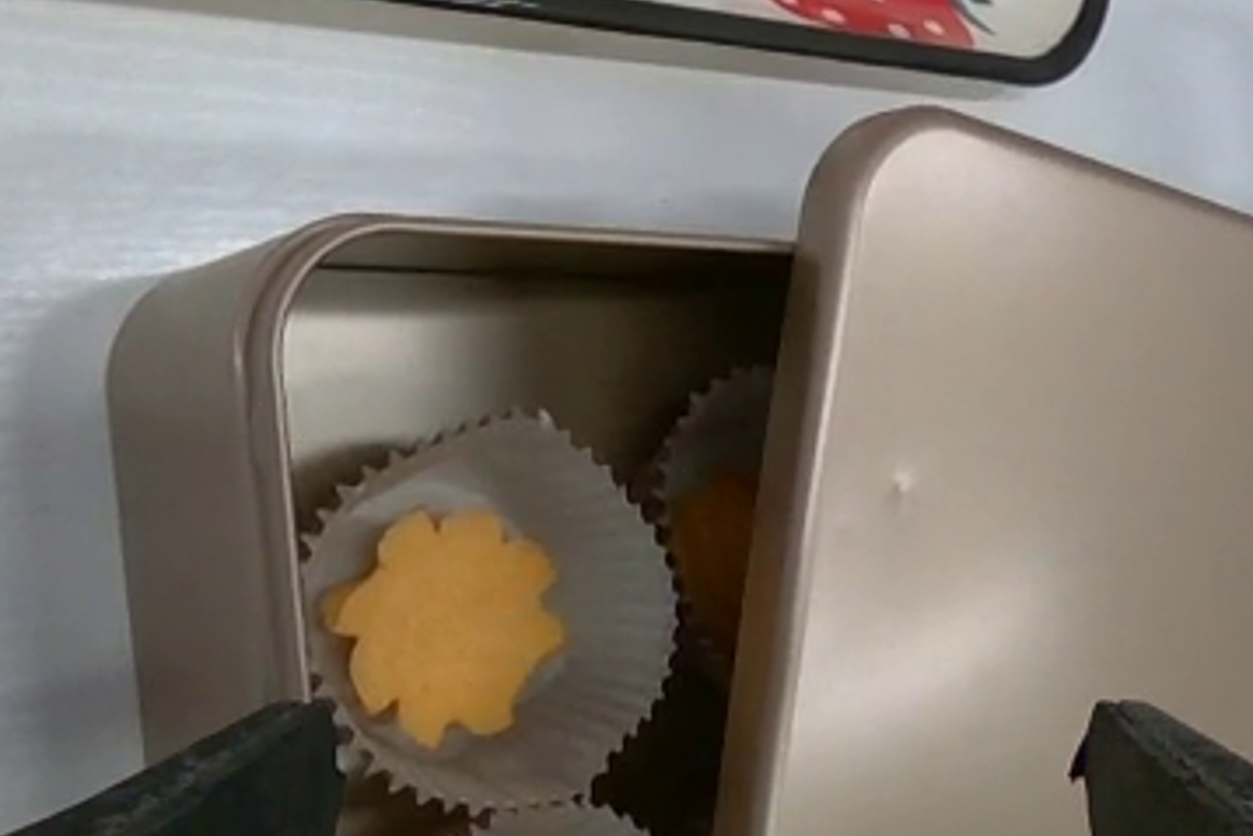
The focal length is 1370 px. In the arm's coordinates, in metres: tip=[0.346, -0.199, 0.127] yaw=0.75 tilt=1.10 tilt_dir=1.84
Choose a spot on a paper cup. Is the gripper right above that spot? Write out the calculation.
Paper cup: at (509, 466)
Spot straight below the gripper: (277, 683)
Offset right in the picture ≈ 0.033 m
Offset up in the picture ≈ 0.038 m
Picture right, in the arm's axes = (cos(yaw), sin(yaw)) = (cos(0.75), sin(0.75)) = (0.732, 0.682)
Picture up, in the arm's axes = (-sin(yaw), cos(yaw)) = (-0.682, 0.732)
Move = offset right × picture right + offset up × picture up = 0.033 × (0.732, 0.682) + 0.038 × (-0.682, 0.732) = (-0.002, 0.050) m
Goal = tip + move = (0.346, -0.199) + (-0.002, 0.050) = (0.344, -0.149) m
Distance to move = √((-0.002)² + 0.050²) = 0.050 m
Lined up (within 0.02 m)? 0.050 ≥ 0.02, so no
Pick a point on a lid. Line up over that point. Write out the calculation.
Lid: at (1097, 414)
Spot straight below the gripper: (277, 683)
Offset right in the picture ≈ 0.128 m
Offset up in the picture ≈ 0.049 m
Picture right, in the arm's axes = (cos(yaw), sin(yaw)) = (cos(0.75), sin(0.75)) = (0.732, 0.682)
Picture up, in the arm's axes = (-sin(yaw), cos(yaw)) = (-0.682, 0.732)
Move = offset right × picture right + offset up × picture up = 0.128 × (0.732, 0.682) + 0.049 × (-0.682, 0.732) = (0.060, 0.123) m
Goal = tip + move = (0.346, -0.199) + (0.060, 0.123) = (0.406, -0.076) m
Distance to move = √(0.060² + 0.123²) = 0.137 m
Already lined up (within 0.02 m)? 0.137 ≥ 0.02, so no
